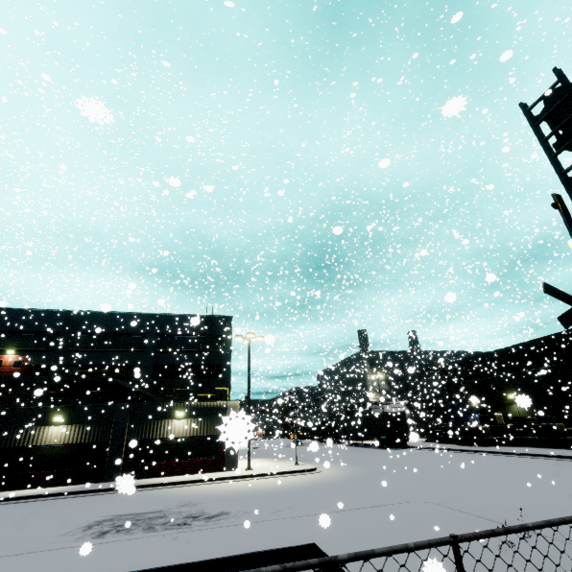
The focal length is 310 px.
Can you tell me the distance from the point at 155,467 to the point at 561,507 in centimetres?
2251

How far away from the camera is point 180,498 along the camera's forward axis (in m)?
15.2

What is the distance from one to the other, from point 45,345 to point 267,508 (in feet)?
96.1

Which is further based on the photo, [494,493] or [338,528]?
[494,493]

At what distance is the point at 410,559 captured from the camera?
20.9 feet

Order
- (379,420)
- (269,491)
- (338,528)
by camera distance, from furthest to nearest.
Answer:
(379,420) → (269,491) → (338,528)

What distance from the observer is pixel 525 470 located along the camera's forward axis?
1720 centimetres

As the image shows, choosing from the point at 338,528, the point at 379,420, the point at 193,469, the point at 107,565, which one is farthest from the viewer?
the point at 379,420

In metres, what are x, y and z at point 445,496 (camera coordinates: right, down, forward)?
(6.56, 8.70, 12.50)

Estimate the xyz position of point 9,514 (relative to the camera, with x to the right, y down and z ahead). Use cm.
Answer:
(-1254, 1041, 1395)

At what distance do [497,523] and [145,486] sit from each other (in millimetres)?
18418

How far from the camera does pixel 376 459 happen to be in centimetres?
2694

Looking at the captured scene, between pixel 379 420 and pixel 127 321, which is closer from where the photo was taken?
pixel 127 321

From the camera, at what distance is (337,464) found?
24.6 metres

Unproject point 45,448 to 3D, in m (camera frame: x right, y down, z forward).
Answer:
(-16.27, 11.08, 20.86)

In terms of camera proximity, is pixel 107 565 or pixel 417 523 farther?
pixel 417 523

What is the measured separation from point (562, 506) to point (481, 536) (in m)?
13.2

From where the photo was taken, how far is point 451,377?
4882 cm

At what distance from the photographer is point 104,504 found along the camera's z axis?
15.0 metres

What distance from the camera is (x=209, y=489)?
673 inches

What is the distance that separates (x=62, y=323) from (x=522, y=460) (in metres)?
41.3

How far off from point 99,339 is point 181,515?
992 inches

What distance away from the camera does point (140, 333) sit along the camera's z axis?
32.9 meters
